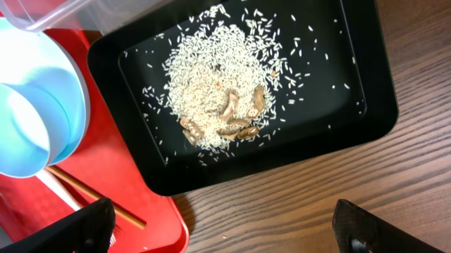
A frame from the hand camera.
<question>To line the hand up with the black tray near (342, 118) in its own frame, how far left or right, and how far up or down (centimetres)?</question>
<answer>To center the black tray near (342, 118) on the tool axis, the gripper moves 12.9 cm to the right and 2.5 cm down.</answer>
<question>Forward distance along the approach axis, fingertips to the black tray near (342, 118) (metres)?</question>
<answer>Close to 0.160 m.</answer>
